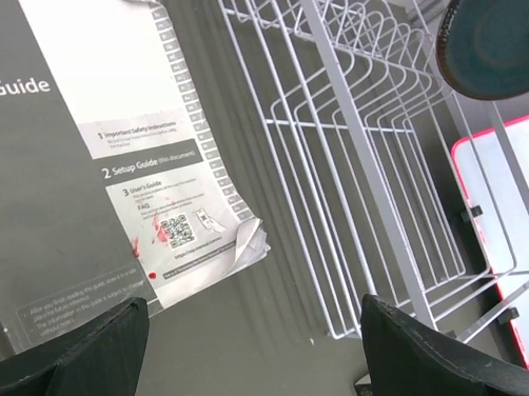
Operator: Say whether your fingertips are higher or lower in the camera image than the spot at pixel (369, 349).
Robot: higher
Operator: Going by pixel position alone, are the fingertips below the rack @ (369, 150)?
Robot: yes
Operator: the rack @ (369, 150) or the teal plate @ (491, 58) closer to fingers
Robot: rack
